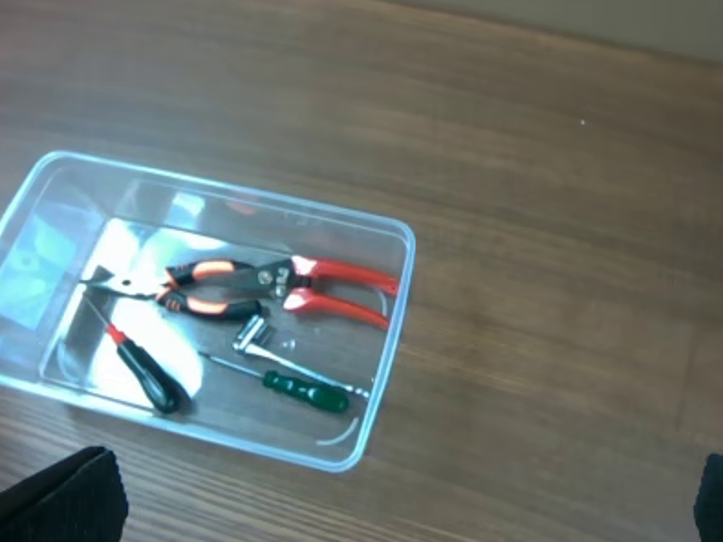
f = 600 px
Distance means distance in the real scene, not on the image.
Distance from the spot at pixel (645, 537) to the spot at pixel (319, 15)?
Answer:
Around 59 cm.
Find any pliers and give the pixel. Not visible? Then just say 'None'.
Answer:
(251, 282)
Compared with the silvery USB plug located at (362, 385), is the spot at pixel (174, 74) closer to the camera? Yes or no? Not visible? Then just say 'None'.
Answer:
None
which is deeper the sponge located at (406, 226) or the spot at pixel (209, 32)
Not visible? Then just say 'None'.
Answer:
None
